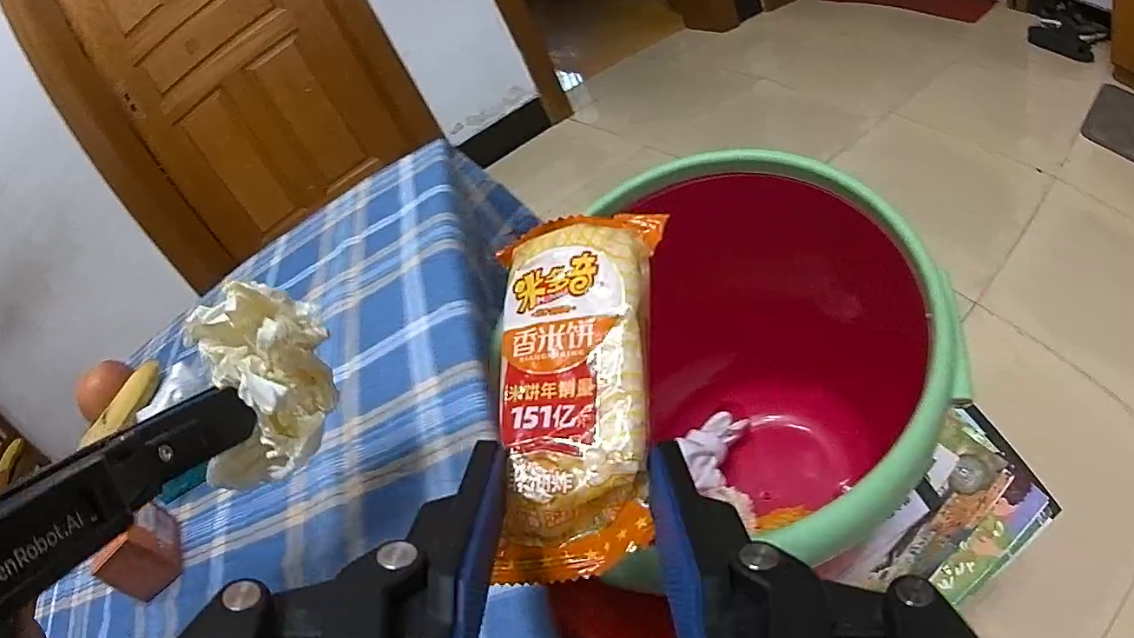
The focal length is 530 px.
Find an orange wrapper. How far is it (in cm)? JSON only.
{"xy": [574, 390], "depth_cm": 12.3}
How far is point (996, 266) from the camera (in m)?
0.751
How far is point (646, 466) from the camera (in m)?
0.118
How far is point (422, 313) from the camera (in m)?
0.288
